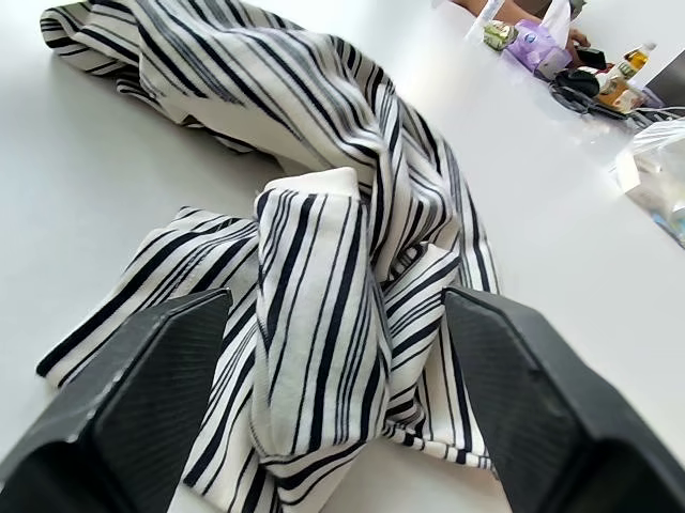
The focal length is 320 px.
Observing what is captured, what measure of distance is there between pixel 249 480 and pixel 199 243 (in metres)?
0.093

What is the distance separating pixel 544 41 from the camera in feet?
2.249

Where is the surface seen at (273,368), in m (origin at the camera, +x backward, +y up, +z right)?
(-0.100, -0.028, -0.020)

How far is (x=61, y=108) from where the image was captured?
0.548ft

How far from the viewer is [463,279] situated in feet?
0.595

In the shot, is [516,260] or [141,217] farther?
[516,260]

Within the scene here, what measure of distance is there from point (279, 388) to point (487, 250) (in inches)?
6.47

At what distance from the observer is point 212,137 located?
195mm

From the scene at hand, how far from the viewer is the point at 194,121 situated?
18.4 centimetres

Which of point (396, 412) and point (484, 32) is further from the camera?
point (484, 32)

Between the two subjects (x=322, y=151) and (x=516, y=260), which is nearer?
(x=322, y=151)

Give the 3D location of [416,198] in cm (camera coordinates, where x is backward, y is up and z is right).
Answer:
(-15.8, 3.8, 3.7)

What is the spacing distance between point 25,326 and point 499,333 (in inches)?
5.78

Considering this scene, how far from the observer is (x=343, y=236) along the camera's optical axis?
113 mm

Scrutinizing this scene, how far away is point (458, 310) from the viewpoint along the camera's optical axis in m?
0.095

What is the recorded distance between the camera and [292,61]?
151 millimetres

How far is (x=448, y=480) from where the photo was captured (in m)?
0.135

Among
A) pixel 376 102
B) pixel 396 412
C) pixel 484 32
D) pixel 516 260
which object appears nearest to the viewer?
pixel 396 412

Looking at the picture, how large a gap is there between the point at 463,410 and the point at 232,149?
18.5 centimetres

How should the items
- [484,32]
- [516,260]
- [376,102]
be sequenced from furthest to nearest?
[484,32], [516,260], [376,102]

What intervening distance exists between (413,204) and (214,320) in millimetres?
106

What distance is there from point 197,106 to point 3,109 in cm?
9.3

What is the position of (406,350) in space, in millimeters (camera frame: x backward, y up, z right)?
(-139, -32, 28)
